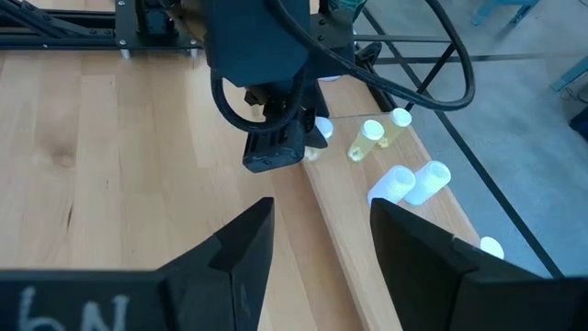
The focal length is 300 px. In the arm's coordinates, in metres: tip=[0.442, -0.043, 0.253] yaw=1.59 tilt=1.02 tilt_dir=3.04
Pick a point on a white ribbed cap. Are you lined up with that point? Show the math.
White ribbed cap: at (372, 129)
Going straight down, the gripper lands at: (255, 326)
Error right in the picture ~ 0.116 m
Error up in the picture ~ 0.204 m
Picture right, in the arm's axes = (cos(yaw), sin(yaw)) = (cos(1.59), sin(1.59)) = (-0.019, 1.000)
Picture up, in the arm's axes = (-sin(yaw), cos(yaw)) = (-1.000, -0.019)
Move = error right * picture right + error up * picture up = 0.116 * (-0.019, 1.000) + 0.204 * (-1.000, -0.019) = (-0.206, 0.112) m
Target = tip + move = (0.442, -0.043) + (-0.206, 0.112) = (0.236, 0.069) m
Length of the move = sqrt((-0.206)**2 + 0.112**2) = 0.234 m
Lined up (within 0.02 m)? 0.234 >= 0.02, so no
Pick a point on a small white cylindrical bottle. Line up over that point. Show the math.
Small white cylindrical bottle: at (434, 175)
Going straight down, the gripper lands at: (255, 326)
Error right in the picture ~ 0.186 m
Error up in the picture ~ 0.149 m
Picture right, in the arm's axes = (cos(yaw), sin(yaw)) = (cos(1.59), sin(1.59)) = (-0.019, 1.000)
Picture up, in the arm's axes = (-sin(yaw), cos(yaw)) = (-1.000, -0.019)
Move = error right * picture right + error up * picture up = 0.186 * (-0.019, 1.000) + 0.149 * (-1.000, -0.019) = (-0.153, 0.183) m
Target = tip + move = (0.442, -0.043) + (-0.153, 0.183) = (0.289, 0.140) m
Length of the move = sqrt((-0.153)**2 + 0.183**2) = 0.239 m
Lined up to begin with (within 0.02 m)? 0.239 >= 0.02, so no
